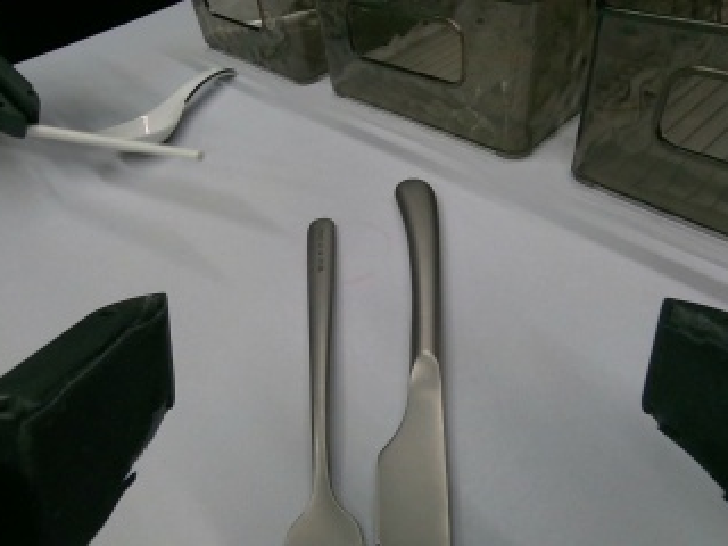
(1) Kindly provide the distance between the fork at <324, 342> and point <494, 487>.
Solution: Roughly 7.8cm
(2) I want to know how far point <531, 51> is from point <123, 365>.
Solution: Roughly 21.6cm
(3) the fork at <324, 342> further than 9cm from cam
Solution: Yep
